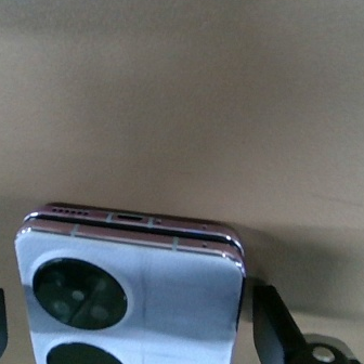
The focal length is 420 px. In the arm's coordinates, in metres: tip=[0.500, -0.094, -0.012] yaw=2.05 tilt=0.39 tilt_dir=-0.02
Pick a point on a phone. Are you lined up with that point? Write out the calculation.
Phone: pixel (134, 314)
Spot straight below the gripper: (129, 293)
Gap right in the picture ≈ 0.007 m
Gap up in the picture ≈ 0.012 m (measured in the arm's xy plane; from this camera angle, the point appears below the landing spot)
Picture right, in the arm's axes = (cos(yaw), sin(yaw)) = (cos(2.05), sin(2.05)) = (-0.461, 0.887)
Picture up, in the arm's axes = (-sin(yaw), cos(yaw)) = (-0.887, -0.461)
Move = gap right × picture right + gap up × picture up = 0.007 × (-0.461, 0.887) + 0.012 × (-0.887, -0.461) = (-0.014, 0.001) m
New position = tip + move = (0.500, -0.094) + (-0.014, 0.001) = (0.486, -0.093) m
Distance to move = √((-0.014)² + 0.001²) = 0.014 m
Lined up (within 0.02 m)? 0.014 < 0.02, so yes
